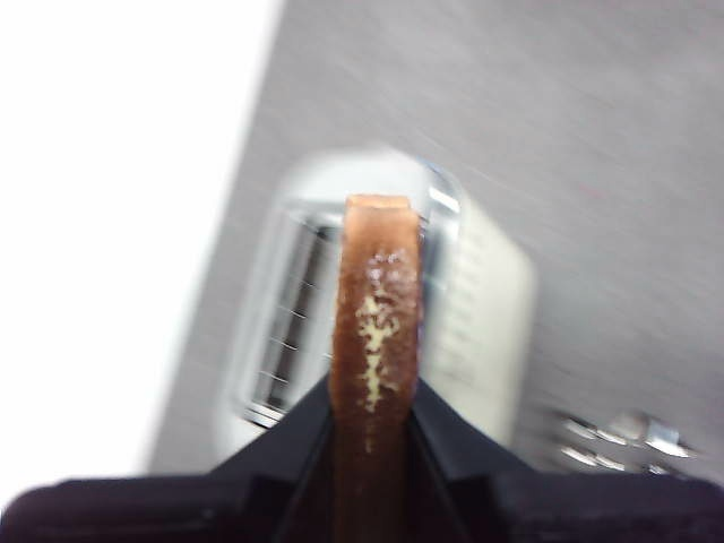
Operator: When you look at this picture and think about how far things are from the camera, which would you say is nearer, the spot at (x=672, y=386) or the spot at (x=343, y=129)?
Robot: spot at (x=672, y=386)
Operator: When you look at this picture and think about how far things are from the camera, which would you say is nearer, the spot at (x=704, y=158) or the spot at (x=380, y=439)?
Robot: spot at (x=380, y=439)
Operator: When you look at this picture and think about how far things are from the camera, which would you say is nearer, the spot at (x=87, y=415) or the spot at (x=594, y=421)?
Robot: spot at (x=594, y=421)
